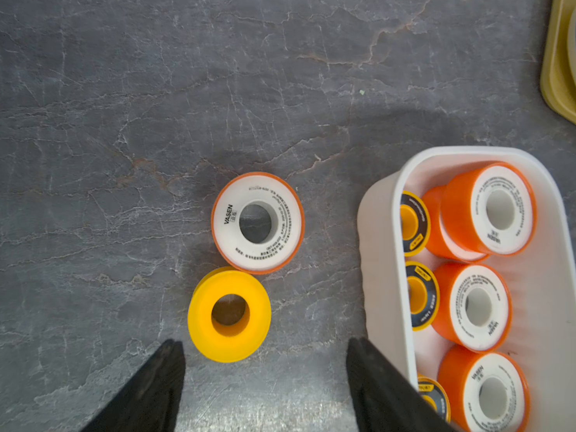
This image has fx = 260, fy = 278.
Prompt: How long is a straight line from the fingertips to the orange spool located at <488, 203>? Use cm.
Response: 23.5 cm

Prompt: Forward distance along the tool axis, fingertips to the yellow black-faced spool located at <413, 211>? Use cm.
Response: 14.1 cm

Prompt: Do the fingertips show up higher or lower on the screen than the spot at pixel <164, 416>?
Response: higher

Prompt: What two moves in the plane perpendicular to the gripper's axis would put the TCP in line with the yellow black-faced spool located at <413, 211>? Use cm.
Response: right by 13.3 cm, down by 2.4 cm

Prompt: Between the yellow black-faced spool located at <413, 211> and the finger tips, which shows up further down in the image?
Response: the finger tips

